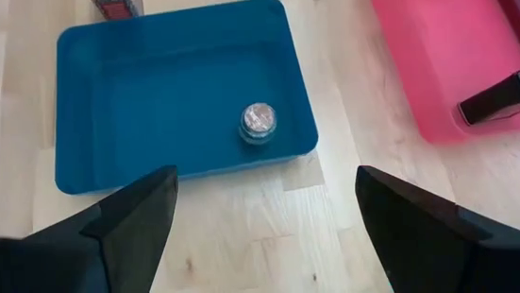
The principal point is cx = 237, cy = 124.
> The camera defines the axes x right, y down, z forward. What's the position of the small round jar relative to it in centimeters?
(2.0, -0.7, 30.9)
